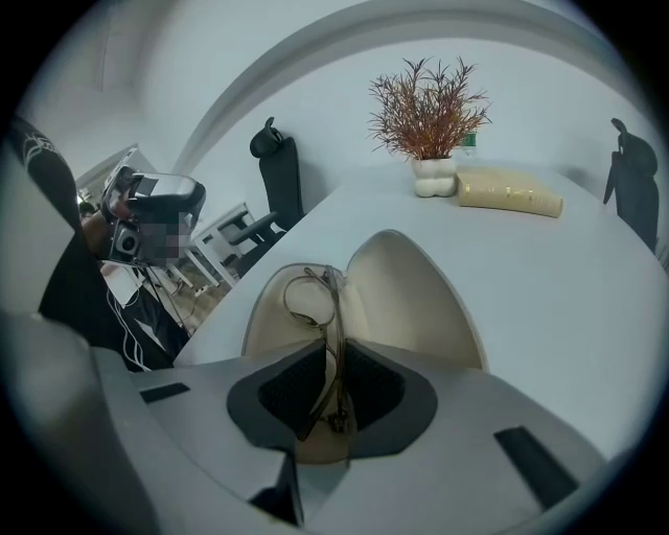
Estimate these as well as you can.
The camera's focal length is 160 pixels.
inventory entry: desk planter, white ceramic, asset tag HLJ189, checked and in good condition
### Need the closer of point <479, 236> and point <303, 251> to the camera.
point <479, 236>

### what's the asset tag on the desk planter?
HLJ189

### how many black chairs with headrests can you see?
two

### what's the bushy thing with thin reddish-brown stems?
a plant

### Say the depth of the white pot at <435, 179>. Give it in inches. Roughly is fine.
10

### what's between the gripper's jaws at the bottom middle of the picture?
a pair of glasses

